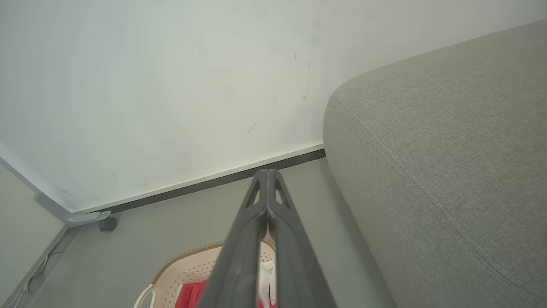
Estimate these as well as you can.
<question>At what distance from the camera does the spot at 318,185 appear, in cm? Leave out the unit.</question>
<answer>69.4</answer>
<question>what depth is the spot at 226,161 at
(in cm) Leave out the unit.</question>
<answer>78.5</answer>
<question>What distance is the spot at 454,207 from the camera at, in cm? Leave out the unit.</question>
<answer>20.3</answer>
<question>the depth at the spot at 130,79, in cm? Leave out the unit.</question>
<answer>62.0</answer>
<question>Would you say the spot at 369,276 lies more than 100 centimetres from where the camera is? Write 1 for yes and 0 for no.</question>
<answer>0</answer>
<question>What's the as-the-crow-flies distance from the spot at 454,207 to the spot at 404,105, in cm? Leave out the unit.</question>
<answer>18.2</answer>
